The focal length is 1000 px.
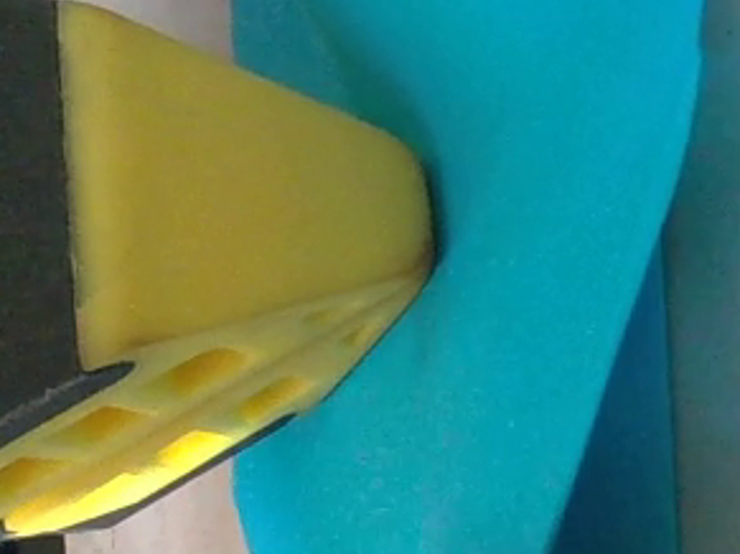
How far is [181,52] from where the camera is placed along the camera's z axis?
9.8 cm

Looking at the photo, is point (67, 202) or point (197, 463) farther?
point (197, 463)

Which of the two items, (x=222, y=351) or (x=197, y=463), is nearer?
(x=222, y=351)

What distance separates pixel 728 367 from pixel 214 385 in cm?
5.1

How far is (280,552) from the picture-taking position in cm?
14.0

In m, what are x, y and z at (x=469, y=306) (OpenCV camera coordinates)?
(0.010, 0.003, 0.097)

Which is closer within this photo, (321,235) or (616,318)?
(616,318)

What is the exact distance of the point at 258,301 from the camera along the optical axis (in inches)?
3.70

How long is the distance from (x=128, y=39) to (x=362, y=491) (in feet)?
0.185

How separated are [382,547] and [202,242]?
44 millimetres

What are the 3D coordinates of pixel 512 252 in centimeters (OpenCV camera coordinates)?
(1.3, -0.2, 9.1)

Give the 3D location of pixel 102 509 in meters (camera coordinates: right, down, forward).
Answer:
(-0.034, 0.030, 0.127)

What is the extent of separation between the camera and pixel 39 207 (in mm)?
91

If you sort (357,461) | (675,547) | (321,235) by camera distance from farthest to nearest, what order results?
(357,461) → (321,235) → (675,547)

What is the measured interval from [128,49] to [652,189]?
0.049 meters

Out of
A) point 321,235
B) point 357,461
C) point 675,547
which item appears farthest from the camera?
point 357,461

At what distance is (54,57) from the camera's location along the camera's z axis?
0.310 feet

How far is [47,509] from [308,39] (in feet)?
0.226

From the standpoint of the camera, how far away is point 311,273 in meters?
0.098

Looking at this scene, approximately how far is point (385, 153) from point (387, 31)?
1.4 centimetres

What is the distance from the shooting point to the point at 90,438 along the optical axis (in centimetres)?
9.7

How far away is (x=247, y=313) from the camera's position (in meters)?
0.093

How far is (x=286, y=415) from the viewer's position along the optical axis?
129 mm
